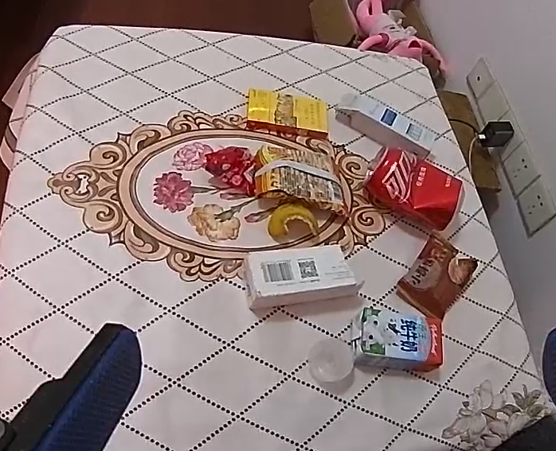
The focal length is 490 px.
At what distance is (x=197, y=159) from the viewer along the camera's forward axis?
0.52 metres

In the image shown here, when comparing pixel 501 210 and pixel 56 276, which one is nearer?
pixel 56 276

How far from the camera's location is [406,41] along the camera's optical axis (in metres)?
1.05

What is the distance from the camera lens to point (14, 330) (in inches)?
15.18

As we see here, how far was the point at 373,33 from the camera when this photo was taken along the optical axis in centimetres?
112.4

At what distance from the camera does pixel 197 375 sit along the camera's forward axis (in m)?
0.41

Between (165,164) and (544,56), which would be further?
(544,56)

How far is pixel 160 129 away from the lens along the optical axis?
1.739ft

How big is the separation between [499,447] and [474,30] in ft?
3.17

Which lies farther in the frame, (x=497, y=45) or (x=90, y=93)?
(x=497, y=45)

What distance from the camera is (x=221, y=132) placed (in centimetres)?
54.8

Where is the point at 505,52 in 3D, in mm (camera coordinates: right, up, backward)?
(495, 378, -944)

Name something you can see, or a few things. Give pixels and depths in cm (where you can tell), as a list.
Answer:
- yellow flat carton (285,111): 57.2 cm
- brown snack packet (436,273): 52.3 cm
- white-and-blue box (386,122): 60.9 cm
- clear plastic cup (330,361)
- yellow printed snack bag (296,176): 50.4 cm
- small red wrapper (229,163): 52.7 cm

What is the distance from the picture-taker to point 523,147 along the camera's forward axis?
2.986 ft

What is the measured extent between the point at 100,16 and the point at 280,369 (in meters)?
1.11

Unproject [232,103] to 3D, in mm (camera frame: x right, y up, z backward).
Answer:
(-56, 145, -573)

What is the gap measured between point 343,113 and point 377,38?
1.918ft

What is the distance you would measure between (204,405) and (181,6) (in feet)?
3.81
